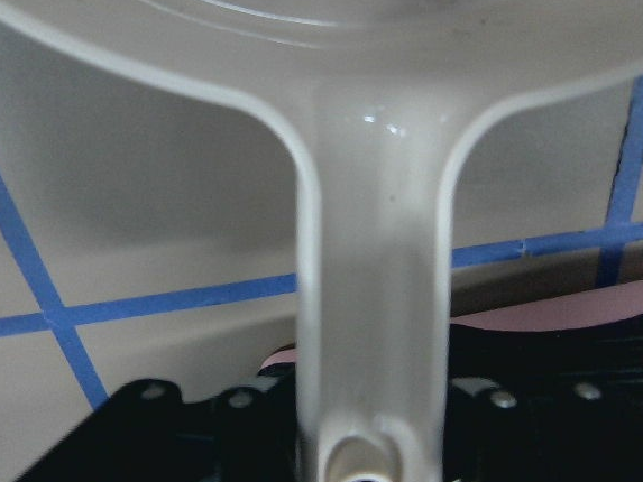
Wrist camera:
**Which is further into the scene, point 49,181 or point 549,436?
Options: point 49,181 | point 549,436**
point 49,181

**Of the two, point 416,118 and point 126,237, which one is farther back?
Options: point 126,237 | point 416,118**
point 126,237

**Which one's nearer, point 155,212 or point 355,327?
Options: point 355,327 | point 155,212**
point 355,327

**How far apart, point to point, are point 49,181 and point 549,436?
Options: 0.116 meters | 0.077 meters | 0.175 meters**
0.175 meters

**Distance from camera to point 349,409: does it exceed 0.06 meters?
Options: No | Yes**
Yes

